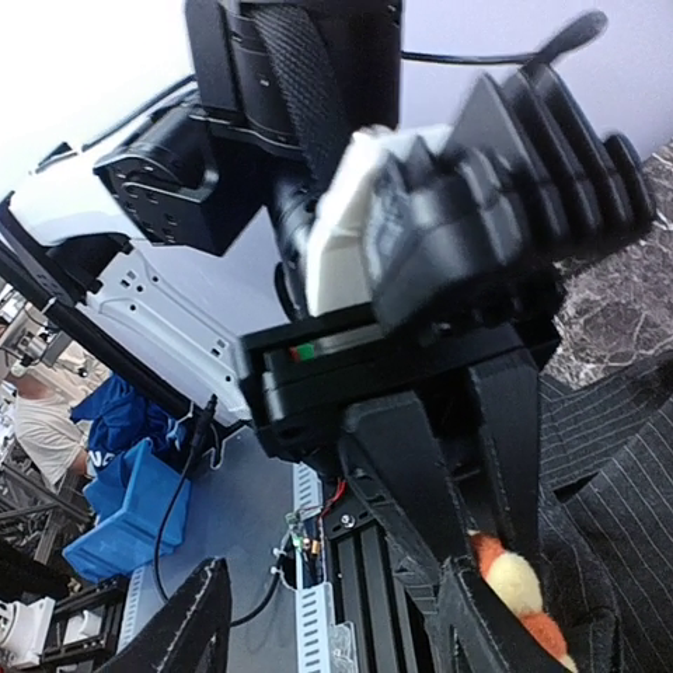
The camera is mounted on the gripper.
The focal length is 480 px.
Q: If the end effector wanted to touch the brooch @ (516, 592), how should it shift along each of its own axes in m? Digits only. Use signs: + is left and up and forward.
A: (-0.041, -0.006, -0.002)
